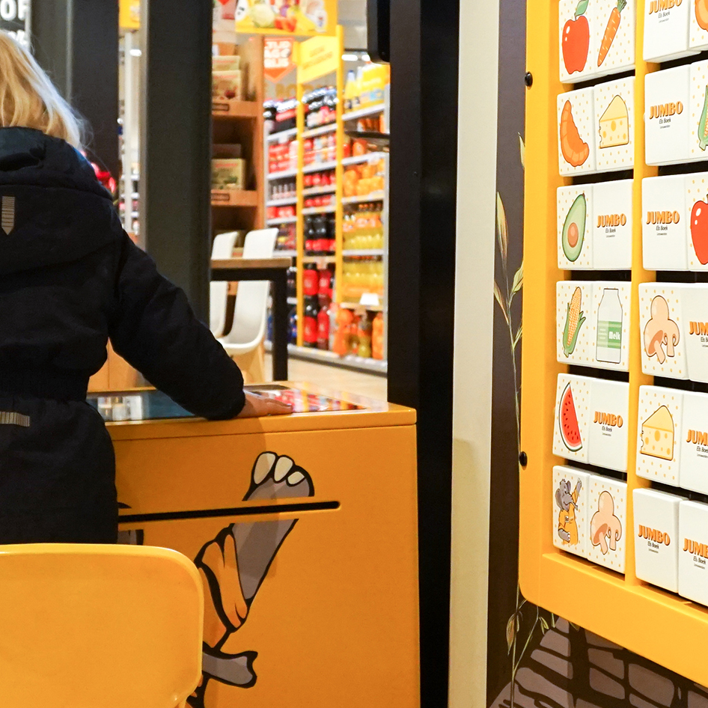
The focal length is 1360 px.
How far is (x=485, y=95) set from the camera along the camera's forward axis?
2.68 m

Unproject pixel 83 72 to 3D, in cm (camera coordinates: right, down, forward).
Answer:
(-197, -205, 1006)

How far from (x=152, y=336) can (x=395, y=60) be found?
0.98m

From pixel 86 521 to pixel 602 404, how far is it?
0.90 m

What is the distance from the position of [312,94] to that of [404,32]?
1198 cm

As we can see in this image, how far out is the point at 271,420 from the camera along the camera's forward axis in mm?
2716

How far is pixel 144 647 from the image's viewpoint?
183 cm

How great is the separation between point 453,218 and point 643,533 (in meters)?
1.18

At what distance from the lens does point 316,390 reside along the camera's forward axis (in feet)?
10.7

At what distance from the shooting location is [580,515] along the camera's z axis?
2140mm

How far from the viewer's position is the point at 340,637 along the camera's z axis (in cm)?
276

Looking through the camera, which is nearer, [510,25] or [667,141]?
[667,141]

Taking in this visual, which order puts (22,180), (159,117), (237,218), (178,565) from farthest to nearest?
(237,218), (159,117), (22,180), (178,565)

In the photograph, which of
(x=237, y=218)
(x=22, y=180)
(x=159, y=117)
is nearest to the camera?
(x=22, y=180)

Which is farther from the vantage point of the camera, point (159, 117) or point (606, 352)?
point (159, 117)

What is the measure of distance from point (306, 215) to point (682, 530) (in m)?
13.3

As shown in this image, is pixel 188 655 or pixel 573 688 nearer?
pixel 188 655

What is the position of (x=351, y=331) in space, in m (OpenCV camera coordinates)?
(-0.02, -0.23, 13.47)

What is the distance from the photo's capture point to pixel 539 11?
224 centimetres

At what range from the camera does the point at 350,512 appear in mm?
2773

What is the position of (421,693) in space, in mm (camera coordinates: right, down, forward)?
(150, 748, 2993)

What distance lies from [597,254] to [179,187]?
3.09 m

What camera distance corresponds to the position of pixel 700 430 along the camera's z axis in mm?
1823
